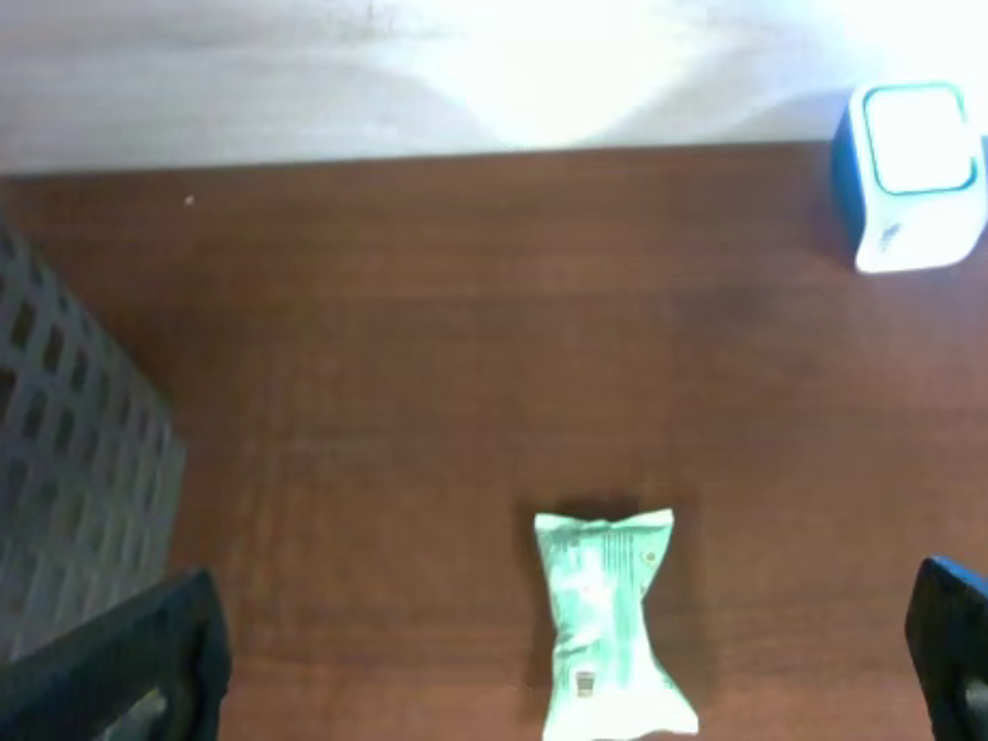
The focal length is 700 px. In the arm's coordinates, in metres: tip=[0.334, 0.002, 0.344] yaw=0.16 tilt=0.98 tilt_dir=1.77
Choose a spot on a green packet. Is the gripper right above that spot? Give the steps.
Green packet: pixel (619, 699)
Going straight down, the gripper lands at: (603, 722)
Error right in the picture ≈ 0.010 m
Error up in the picture ≈ 0.011 m
Picture right, in the arm's axes = (cos(yaw), sin(yaw)) = (cos(0.16), sin(0.16)) = (0.987, 0.159)
Picture up, in the arm's axes = (-sin(yaw), cos(yaw)) = (-0.159, 0.987)
Move = error right × picture right + error up × picture up = 0.010 × (0.987, 0.159) + 0.011 × (-0.159, 0.987) = (0.008, 0.012) m
New position = tip + move = (0.334, 0.002) + (0.008, 0.012) = (0.342, 0.014) m
Length of the move = √(0.008² + 0.012²) = 0.014 m
Lined up (within 0.02 m)? 0.014 < 0.02, so yes
